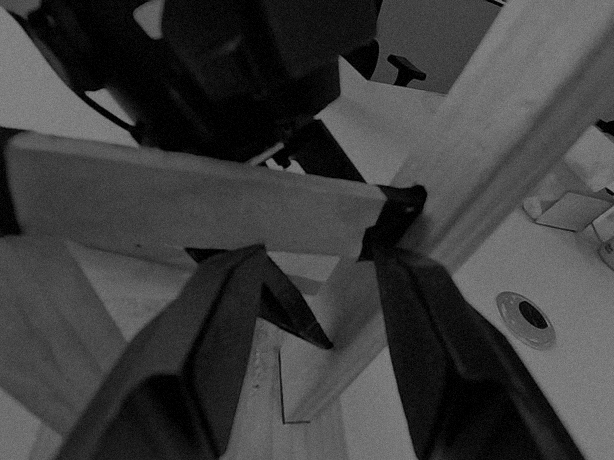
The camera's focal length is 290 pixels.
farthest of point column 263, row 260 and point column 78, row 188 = Point column 263, row 260
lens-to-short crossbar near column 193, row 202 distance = 3.2 inches
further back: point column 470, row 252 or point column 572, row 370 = Point column 572, row 370
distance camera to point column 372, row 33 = 3.4 inches
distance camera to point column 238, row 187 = 3.2 inches
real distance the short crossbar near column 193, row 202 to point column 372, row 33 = 2.9 inches
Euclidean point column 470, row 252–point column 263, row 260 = 2.7 inches
